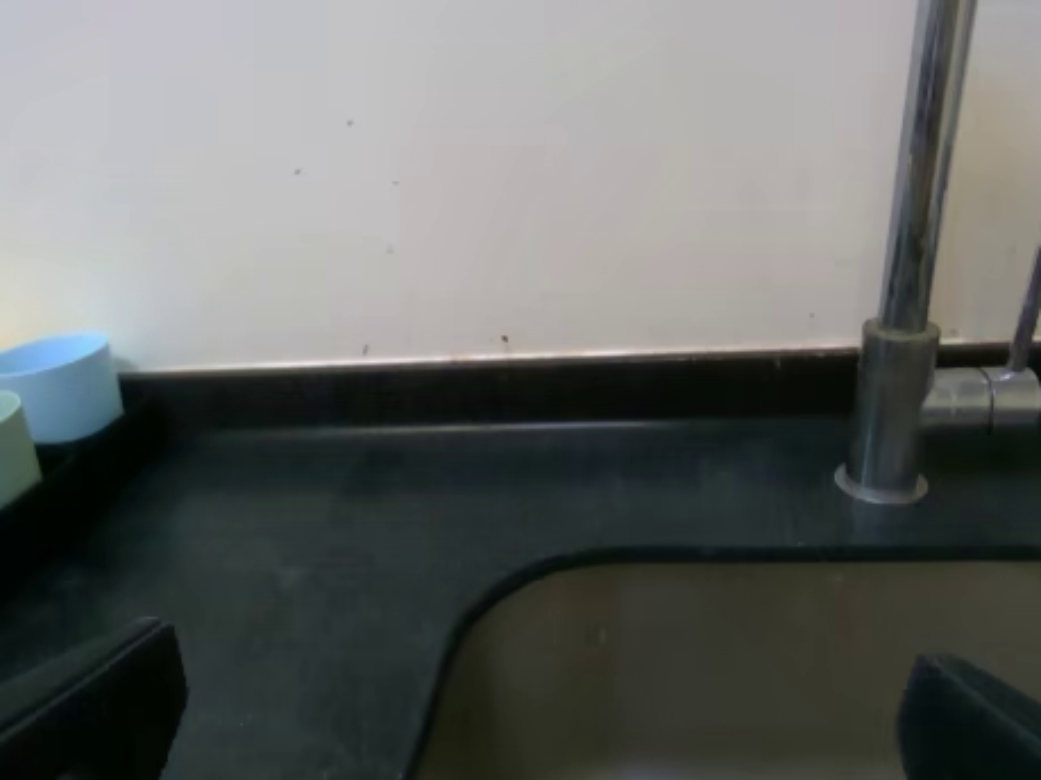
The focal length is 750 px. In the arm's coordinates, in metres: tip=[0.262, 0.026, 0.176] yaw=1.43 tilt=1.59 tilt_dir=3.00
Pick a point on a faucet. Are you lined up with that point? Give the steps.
Faucet: at (908, 250)
Where the gripper would land, going straight down: below the picture
Gap right in the picture ≈ 0.170 m
Gap up in the picture ≈ 0.284 m
Picture right, in the arm's axes = (cos(yaw), sin(yaw)) = (cos(1.43), sin(1.43)) = (0.140, 0.990)
Picture up, in the arm's axes = (-sin(yaw), cos(yaw)) = (-0.990, 0.140)
Move = gap right × picture right + gap up × picture up = 0.170 × (0.140, 0.990) + 0.284 × (-0.990, 0.140) = (-0.257, 0.208) m
New position = tip + move = (0.262, 0.026) + (-0.257, 0.208) = (0.005, 0.234) m
Length of the move = √((-0.257)² + 0.208²) = 0.331 m
Lined up (within 0.02 m)? 0.331 ≥ 0.02, so no
